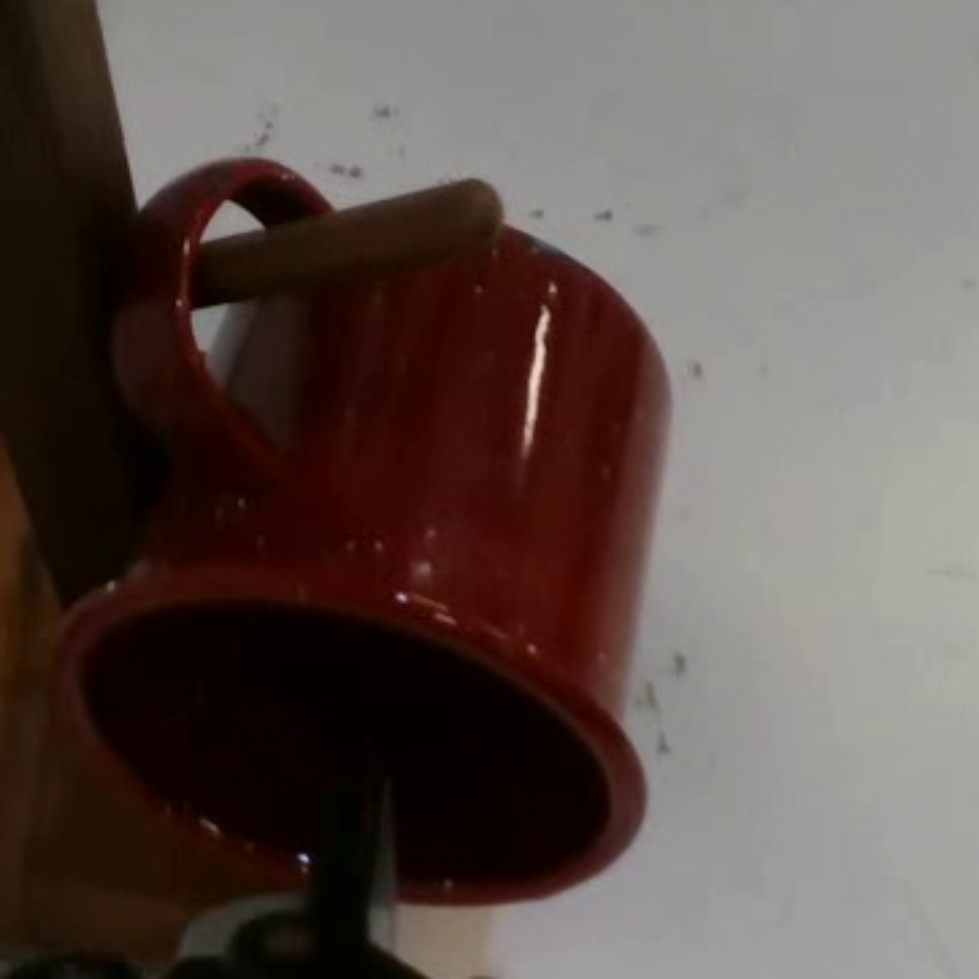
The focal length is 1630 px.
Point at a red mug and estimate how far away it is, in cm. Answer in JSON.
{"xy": [390, 558], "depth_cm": 23.7}
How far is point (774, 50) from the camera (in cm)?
47.3
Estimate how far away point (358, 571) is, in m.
0.235
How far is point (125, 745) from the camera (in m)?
0.287
